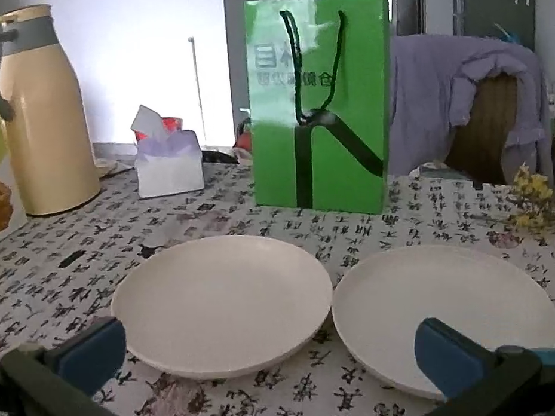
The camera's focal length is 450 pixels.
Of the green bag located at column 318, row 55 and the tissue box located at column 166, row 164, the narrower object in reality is the tissue box.
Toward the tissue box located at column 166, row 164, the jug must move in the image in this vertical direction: down.
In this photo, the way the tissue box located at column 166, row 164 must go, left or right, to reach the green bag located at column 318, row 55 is right.
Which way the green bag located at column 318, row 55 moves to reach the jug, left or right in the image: left.
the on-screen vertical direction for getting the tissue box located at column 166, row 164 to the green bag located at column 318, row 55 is up
